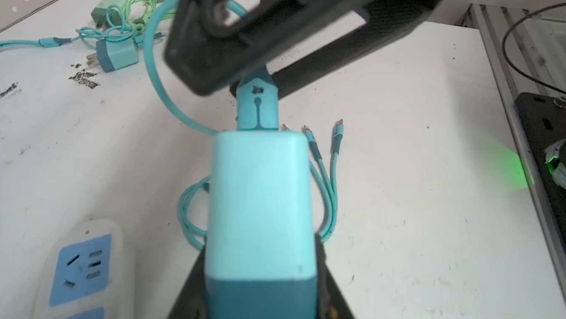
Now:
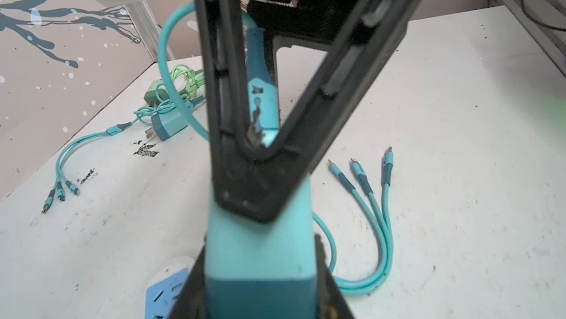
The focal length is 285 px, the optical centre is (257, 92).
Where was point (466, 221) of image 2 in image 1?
[391, 239]
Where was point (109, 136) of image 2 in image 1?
[41, 48]
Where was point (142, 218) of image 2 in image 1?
[68, 158]
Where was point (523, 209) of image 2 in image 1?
[441, 239]
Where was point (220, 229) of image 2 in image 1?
moved
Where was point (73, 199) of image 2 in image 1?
out of view
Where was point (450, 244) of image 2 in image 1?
[372, 258]
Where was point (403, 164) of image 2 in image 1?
[349, 168]
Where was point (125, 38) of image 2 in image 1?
out of view
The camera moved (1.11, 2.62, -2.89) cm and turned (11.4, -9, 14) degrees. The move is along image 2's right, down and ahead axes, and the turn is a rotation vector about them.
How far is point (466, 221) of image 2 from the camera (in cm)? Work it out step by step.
Same point in image 1: (391, 239)
Lens distortion: small, but non-square pixels can throw off triangulation
Depth by eye: about 20.7 cm
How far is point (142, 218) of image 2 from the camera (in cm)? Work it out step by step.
Same point in image 1: (68, 158)
Lens distortion: small, but non-square pixels can throw off triangulation
Depth by eye: about 31.5 cm
